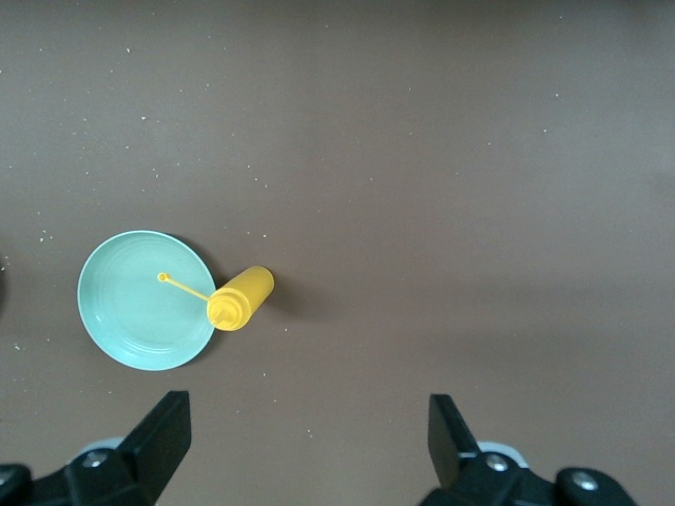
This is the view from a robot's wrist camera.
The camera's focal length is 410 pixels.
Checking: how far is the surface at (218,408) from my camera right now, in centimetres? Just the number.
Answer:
60.4
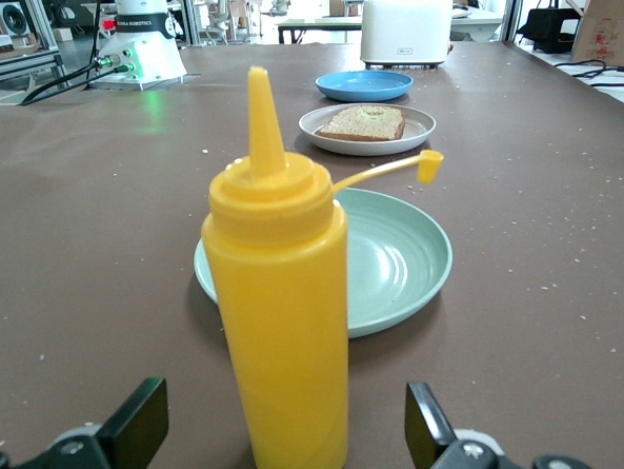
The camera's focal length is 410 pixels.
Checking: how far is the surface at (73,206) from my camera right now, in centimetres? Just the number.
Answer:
45.1
